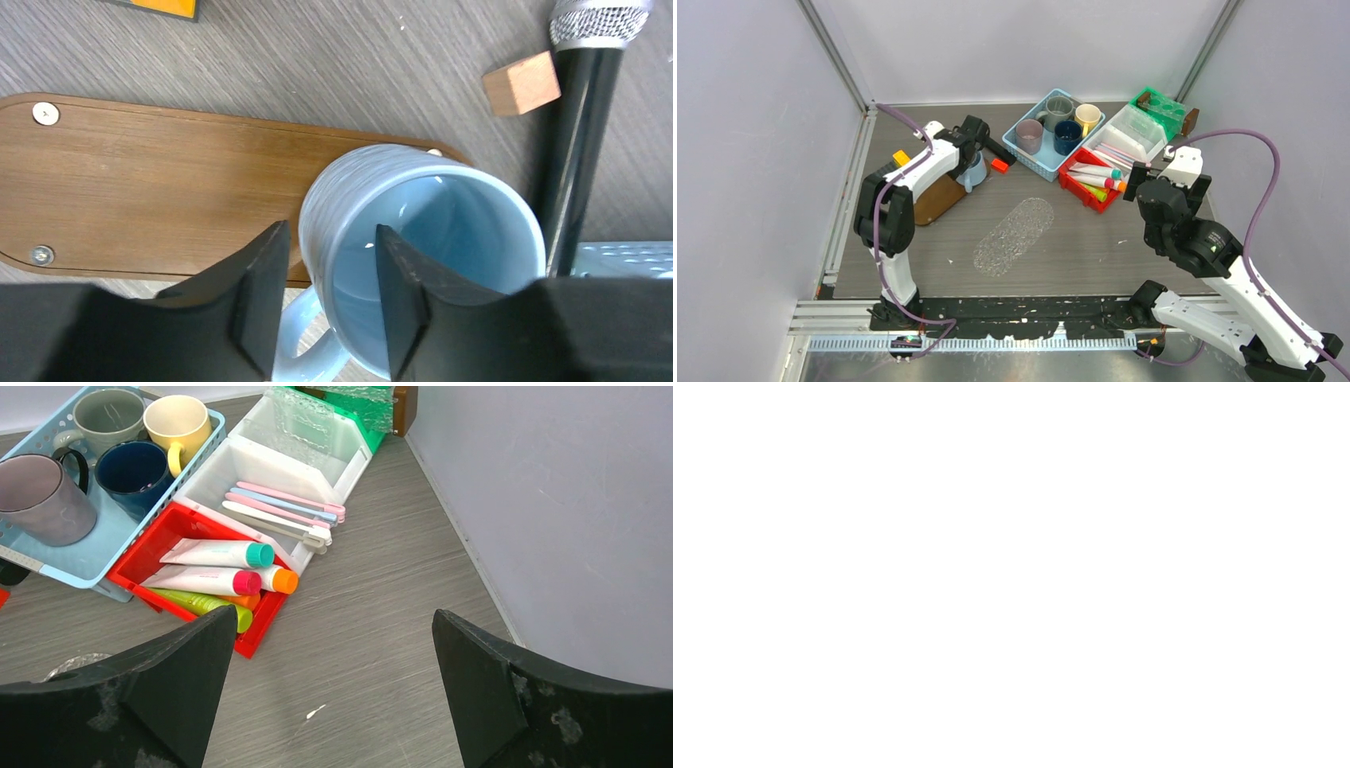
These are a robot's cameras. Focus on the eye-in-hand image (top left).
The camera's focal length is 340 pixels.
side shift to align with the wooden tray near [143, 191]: left: 10.6cm
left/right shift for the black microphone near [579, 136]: right: 15.7cm
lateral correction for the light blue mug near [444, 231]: right
